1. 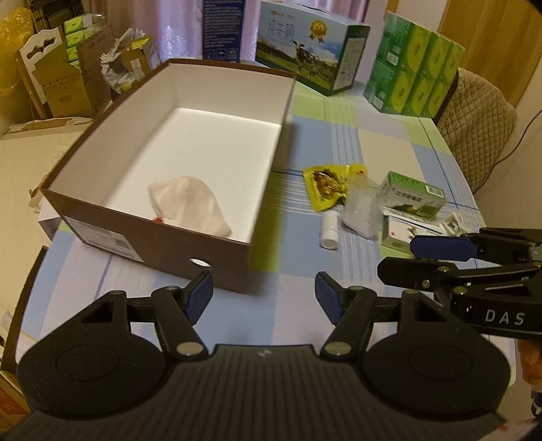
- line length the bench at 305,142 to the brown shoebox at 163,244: 333 millimetres
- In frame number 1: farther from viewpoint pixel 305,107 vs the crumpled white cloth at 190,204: pixel 305,107
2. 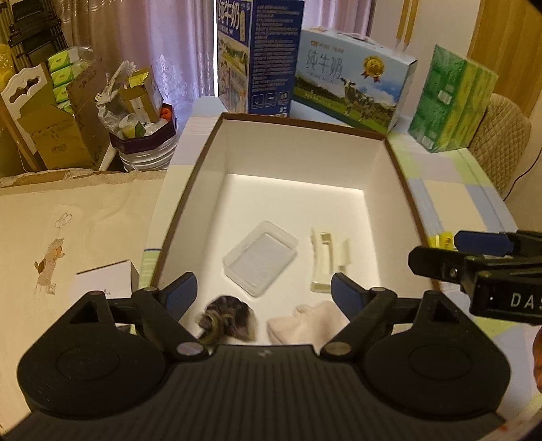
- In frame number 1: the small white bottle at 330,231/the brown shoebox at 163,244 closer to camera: the brown shoebox
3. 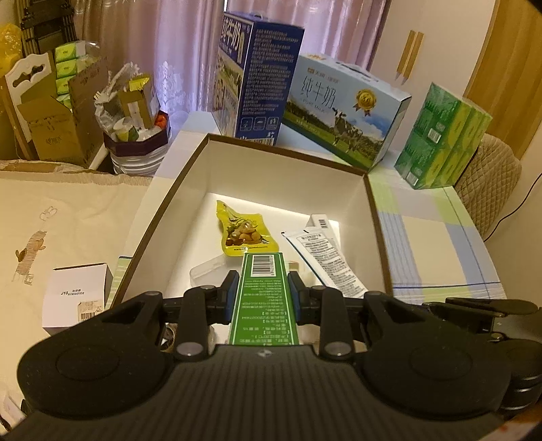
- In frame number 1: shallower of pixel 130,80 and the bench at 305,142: the bench at 305,142
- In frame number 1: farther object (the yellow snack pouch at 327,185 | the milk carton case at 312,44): the milk carton case
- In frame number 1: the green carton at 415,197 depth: 353 millimetres
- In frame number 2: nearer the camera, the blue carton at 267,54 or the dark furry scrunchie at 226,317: the dark furry scrunchie
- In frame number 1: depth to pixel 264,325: 264 millimetres
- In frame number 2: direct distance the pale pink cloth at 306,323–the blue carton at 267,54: 390 millimetres
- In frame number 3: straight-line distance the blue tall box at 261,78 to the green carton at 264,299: 382 millimetres
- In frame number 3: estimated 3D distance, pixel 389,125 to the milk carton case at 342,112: 110 millimetres
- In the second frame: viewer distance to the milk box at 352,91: 495 millimetres
